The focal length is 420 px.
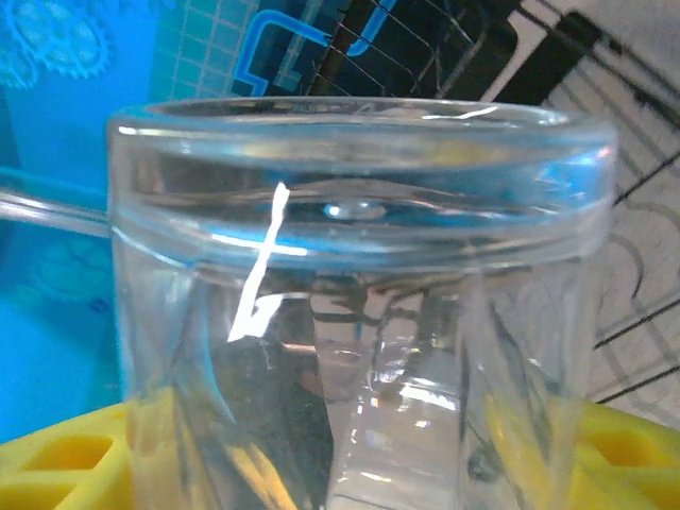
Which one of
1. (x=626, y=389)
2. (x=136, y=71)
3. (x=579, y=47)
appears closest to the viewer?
(x=626, y=389)

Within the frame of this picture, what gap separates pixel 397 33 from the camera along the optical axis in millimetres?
539

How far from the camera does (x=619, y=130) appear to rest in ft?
1.125

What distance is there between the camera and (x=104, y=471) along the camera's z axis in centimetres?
6.5

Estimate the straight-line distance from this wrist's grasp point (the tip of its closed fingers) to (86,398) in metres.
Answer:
0.800

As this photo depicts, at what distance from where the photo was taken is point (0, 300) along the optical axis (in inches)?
28.72

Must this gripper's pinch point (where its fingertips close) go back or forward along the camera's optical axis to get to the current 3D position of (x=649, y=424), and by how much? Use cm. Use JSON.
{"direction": "back", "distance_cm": 2.1}

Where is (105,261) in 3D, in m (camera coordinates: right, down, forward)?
(-0.481, 0.005, 0.842)

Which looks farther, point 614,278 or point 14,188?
point 14,188

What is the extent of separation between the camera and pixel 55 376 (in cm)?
71.6

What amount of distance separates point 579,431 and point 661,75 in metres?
0.375

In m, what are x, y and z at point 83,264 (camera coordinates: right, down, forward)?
(-0.513, 0.009, 0.820)

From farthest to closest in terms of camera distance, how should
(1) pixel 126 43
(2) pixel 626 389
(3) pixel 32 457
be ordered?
1. (1) pixel 126 43
2. (2) pixel 626 389
3. (3) pixel 32 457

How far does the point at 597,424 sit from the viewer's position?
7.2cm

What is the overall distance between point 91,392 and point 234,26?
64.8 centimetres

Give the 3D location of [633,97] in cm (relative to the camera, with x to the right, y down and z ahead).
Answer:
(24.3, -13.5, 34.2)

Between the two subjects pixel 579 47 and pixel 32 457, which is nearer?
pixel 32 457

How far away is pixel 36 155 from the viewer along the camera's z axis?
2.352ft

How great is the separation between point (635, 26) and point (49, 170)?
0.883m

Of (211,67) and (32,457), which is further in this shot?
(211,67)

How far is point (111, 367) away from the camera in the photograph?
29.97 inches

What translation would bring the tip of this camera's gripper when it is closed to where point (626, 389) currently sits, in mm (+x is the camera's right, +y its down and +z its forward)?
(209, 62, 211)

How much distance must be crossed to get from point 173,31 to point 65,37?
0.145 metres

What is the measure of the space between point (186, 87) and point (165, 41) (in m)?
0.072

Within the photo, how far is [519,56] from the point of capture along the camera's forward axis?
492 millimetres

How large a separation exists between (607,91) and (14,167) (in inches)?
35.60

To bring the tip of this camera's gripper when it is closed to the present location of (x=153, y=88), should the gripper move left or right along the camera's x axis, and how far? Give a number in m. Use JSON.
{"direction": "left", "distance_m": 0.281}
